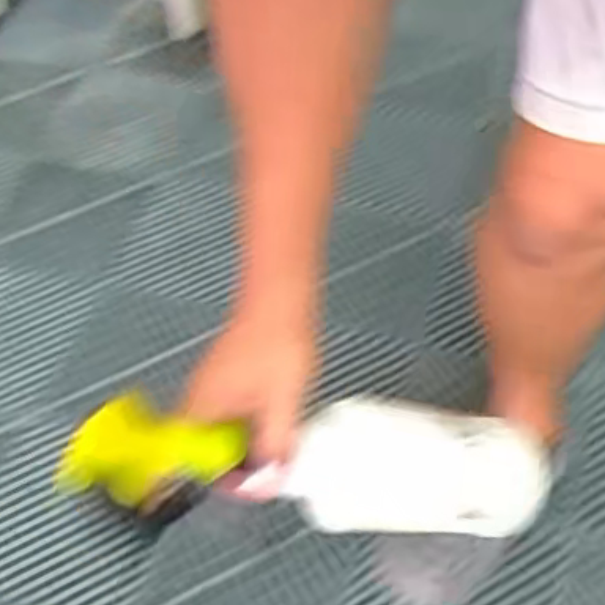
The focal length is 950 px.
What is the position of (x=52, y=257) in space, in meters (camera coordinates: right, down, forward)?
(-0.305, -0.054, 1.185)

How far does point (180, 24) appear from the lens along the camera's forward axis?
1.298 metres

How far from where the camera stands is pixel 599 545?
0.870m

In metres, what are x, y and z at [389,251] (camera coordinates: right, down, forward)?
(0.102, -0.059, 1.096)

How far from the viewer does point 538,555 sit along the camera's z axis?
0.872 metres

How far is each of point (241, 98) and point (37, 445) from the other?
59.5 cm

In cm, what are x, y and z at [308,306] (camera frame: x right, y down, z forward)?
(0.3, 0.2, 53.2)

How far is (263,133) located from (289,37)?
57 millimetres

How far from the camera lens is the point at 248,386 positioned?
52.1 centimetres

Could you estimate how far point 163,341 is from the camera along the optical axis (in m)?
1.094

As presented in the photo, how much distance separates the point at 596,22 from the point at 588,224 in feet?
0.380

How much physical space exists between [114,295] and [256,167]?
2.109 feet

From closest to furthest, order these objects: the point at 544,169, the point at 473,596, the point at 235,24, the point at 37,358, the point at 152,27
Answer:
the point at 235,24
the point at 544,169
the point at 473,596
the point at 37,358
the point at 152,27

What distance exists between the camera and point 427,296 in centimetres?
109.1

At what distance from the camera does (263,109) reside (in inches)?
20.28

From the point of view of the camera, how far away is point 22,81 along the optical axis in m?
1.359

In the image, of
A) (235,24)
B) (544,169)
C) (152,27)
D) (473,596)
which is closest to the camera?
(235,24)

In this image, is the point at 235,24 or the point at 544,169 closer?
the point at 235,24

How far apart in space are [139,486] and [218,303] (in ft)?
2.138

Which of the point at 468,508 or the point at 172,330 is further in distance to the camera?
the point at 172,330

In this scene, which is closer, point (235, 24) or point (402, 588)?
point (235, 24)

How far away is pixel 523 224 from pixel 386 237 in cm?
51.9

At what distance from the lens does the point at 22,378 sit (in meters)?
1.074
